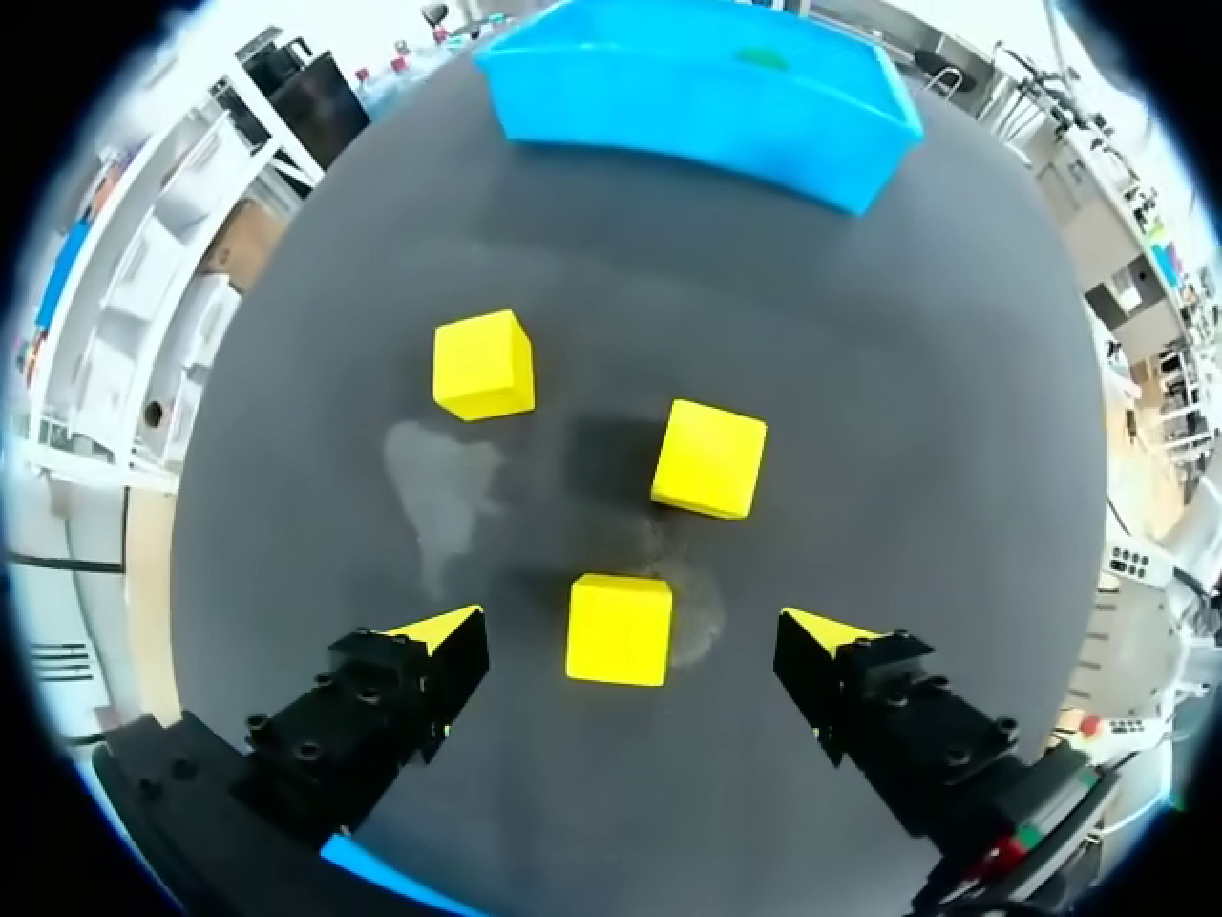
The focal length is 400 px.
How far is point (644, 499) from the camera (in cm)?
14.9
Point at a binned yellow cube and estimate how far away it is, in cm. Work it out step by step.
Position in the image: (711, 457)
Endpoints: (698, 510), (722, 412)
Size in pixels = sqrt((722 - 698)^2 + (510 - 412)^2) = 101 px
True size ≈ 3.1 cm
Depth = focal length * true size / size in pixels = 400 * 3.1 / 101 = 12.3 cm
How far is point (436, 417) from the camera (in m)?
0.157
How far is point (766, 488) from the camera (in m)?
0.147
